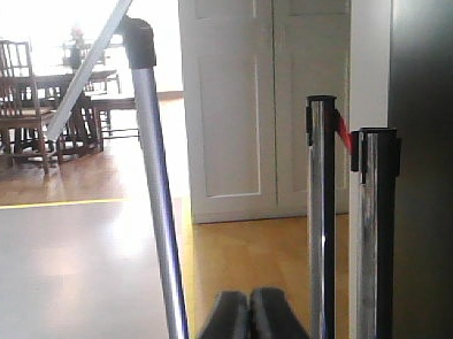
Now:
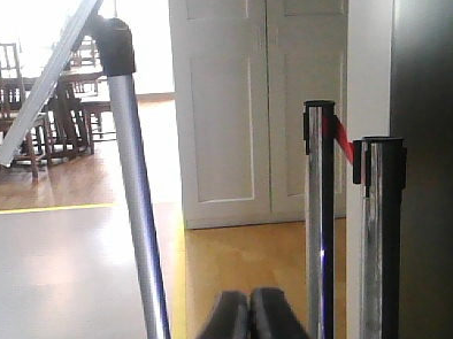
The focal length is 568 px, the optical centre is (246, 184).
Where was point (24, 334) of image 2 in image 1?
[39, 322]
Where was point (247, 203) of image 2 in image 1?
[254, 198]
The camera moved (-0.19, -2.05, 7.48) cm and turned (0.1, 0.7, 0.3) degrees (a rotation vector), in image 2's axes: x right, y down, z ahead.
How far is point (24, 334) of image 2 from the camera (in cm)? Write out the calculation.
Same point in image 1: (39, 322)
Lens distortion: small
Corrected for the turn = (39, 322) rotated by (-0.1, -0.7, -0.3) degrees = (32, 325)
Parallax in y = 325 - 334 = -9 px, too small to triangulate
Depth by eye ~ 210.2 cm
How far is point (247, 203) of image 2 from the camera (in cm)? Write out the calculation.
Same point in image 1: (254, 198)
Lens distortion: small
Corrected for the turn = (254, 198) rotated by (-0.1, -0.7, -0.3) degrees = (247, 199)
Parallax in y = 199 - 203 = -4 px, too small to triangulate
Depth by eye ~ 295.6 cm
